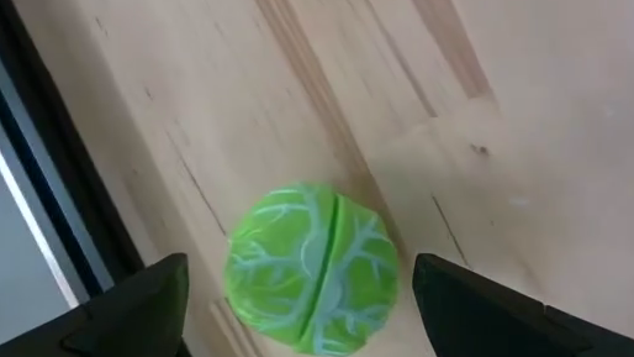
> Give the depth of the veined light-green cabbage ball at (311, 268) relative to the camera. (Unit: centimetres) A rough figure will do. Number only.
11
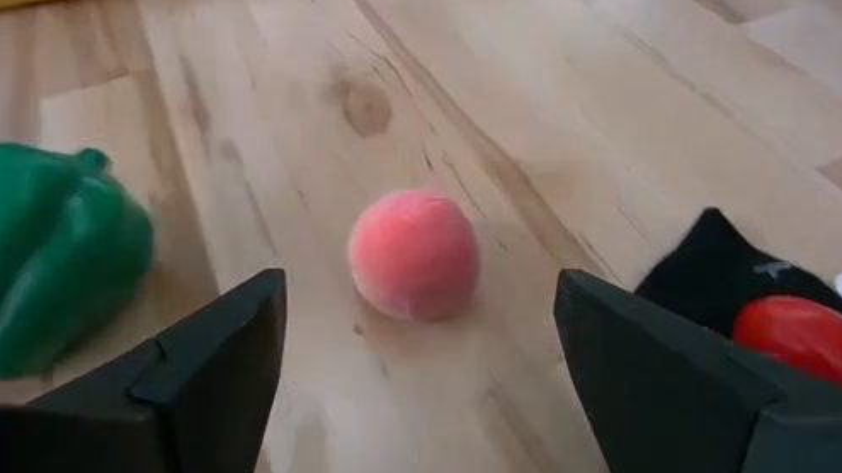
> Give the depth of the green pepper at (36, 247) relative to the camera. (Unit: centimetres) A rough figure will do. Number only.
12
